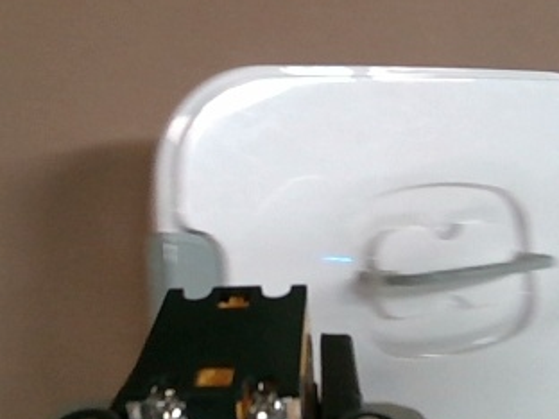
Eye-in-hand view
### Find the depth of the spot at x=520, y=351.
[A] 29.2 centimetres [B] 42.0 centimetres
B

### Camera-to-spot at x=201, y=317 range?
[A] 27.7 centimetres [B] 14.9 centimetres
B

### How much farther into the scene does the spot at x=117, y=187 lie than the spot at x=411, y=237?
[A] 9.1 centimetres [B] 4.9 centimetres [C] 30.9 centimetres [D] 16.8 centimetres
A

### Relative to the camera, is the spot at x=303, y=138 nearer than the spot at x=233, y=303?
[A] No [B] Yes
A

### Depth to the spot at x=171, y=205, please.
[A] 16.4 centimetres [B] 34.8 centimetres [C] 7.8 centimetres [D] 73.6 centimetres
B

